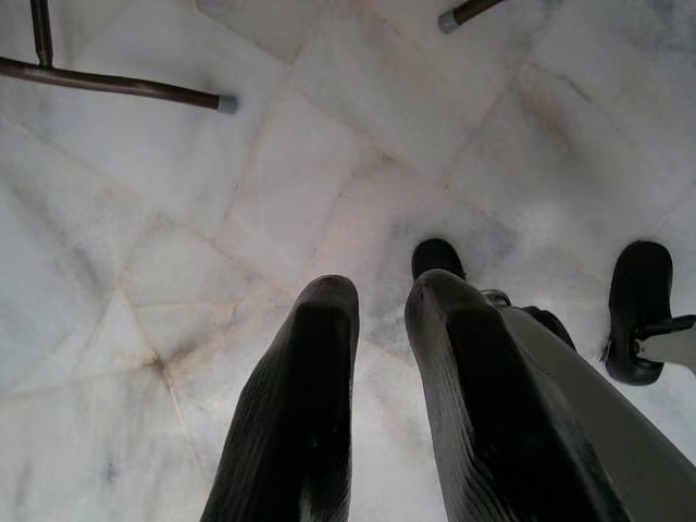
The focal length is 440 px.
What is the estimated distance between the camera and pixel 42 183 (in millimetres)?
711

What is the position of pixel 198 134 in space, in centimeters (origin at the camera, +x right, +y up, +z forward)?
(-22.9, 18.9, 66.7)

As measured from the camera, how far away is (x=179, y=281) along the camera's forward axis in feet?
2.270

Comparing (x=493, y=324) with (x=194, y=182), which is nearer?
(x=493, y=324)

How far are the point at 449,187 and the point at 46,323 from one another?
682mm

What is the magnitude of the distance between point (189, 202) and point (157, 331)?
21.1 centimetres

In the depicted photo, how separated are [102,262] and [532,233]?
658 mm

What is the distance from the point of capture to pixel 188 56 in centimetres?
66.0

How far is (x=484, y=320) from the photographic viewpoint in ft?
0.234

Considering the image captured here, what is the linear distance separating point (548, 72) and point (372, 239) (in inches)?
13.22

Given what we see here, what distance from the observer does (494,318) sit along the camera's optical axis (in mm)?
72

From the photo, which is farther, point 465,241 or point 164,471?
point 164,471

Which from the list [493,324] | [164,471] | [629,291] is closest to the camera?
[493,324]

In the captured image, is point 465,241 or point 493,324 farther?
point 465,241

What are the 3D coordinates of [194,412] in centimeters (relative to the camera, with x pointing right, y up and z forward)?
(-25.0, -24.3, 70.6)

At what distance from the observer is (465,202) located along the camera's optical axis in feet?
2.066

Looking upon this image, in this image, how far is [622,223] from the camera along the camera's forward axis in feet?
1.996

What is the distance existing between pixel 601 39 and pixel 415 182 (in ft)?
1.035

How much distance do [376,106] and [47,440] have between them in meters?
0.765

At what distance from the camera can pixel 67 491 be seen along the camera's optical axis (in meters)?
0.746

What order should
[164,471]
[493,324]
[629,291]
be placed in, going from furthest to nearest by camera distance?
[164,471]
[629,291]
[493,324]

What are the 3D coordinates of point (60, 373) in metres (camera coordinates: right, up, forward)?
(-0.481, -0.188, 0.732)

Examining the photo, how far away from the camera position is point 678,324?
1.790 ft
